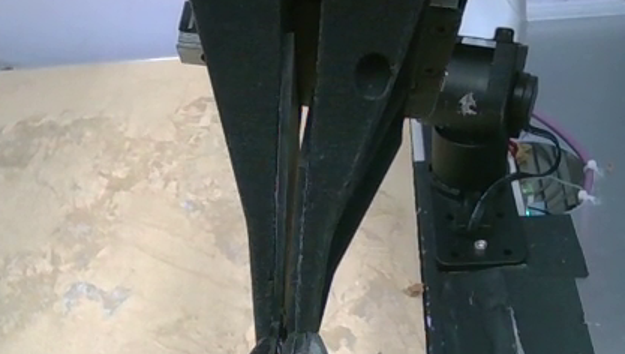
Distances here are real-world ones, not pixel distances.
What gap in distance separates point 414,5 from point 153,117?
0.604 metres

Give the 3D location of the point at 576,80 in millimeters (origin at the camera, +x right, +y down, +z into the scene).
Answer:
(268, -97, 658)

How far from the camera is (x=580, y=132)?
1.960ft

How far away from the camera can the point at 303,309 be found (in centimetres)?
14.8

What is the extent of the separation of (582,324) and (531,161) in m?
0.167

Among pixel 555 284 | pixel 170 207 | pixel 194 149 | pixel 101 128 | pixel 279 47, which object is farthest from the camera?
pixel 101 128

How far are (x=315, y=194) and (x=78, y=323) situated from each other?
424 mm

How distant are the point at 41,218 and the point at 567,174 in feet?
1.558

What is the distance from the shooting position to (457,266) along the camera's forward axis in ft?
1.630

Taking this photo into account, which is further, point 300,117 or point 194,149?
point 194,149

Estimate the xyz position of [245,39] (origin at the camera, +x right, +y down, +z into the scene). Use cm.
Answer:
(-1.3, -2.6, 12.9)

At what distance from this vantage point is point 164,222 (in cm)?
57.7

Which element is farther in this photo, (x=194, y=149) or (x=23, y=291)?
(x=194, y=149)

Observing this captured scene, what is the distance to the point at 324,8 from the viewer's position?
0.124m

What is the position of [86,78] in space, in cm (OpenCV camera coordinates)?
(-26.4, -11.3, 76.9)

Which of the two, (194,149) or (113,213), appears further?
(194,149)

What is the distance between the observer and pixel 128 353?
47.8 cm

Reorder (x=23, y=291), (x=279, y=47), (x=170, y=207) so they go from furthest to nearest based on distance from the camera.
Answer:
(x=170, y=207) → (x=23, y=291) → (x=279, y=47)

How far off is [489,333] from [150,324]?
0.257 m

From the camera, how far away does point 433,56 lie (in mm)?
162

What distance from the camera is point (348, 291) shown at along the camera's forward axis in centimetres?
49.8

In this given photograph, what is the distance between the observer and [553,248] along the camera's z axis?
0.499m

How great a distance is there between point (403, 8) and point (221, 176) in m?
0.504
